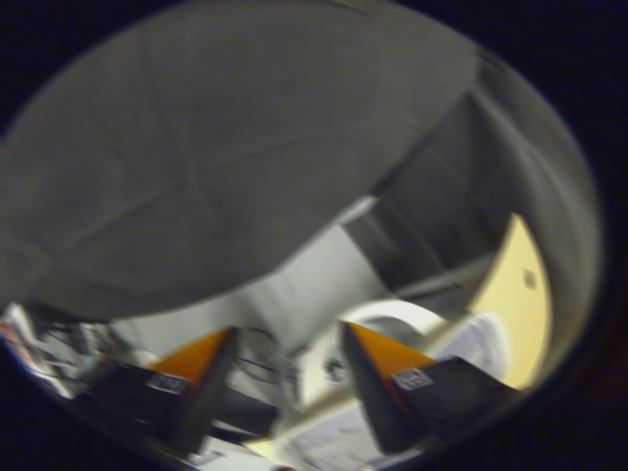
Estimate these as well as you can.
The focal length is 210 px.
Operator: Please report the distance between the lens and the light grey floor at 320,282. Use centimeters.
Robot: About 119.1 centimeters.
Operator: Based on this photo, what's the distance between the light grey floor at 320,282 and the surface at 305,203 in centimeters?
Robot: I'd say 68.4 centimeters.
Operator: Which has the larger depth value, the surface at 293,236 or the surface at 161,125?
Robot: It's the surface at 293,236.
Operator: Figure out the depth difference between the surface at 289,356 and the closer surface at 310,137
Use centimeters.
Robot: The gap is 51.9 centimeters.
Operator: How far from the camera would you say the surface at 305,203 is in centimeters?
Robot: Roughly 65.9 centimeters.
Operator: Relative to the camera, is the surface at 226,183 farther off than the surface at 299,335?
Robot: No
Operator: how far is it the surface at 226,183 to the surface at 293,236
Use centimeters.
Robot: Looks like 49.1 centimeters.
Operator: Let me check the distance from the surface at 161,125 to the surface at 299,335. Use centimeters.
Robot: Around 112.0 centimeters.
